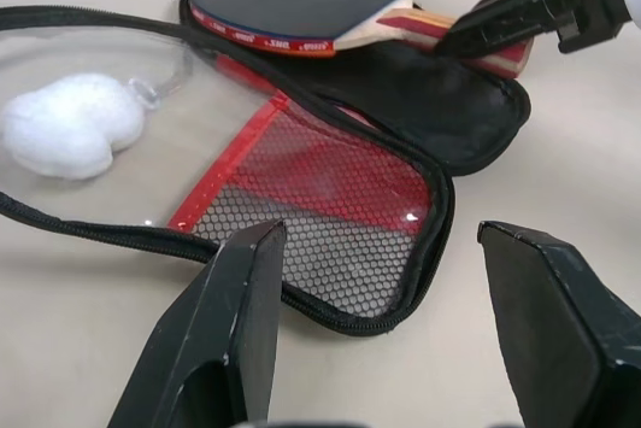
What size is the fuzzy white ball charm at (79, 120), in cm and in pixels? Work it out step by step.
Physical size ~ 5.0 cm
Edge pixels: (79, 74), (79, 179)
Size in the image = 179 - 74 = 105 px
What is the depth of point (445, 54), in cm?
31.0
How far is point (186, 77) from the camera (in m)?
0.29
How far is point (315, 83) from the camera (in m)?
0.29
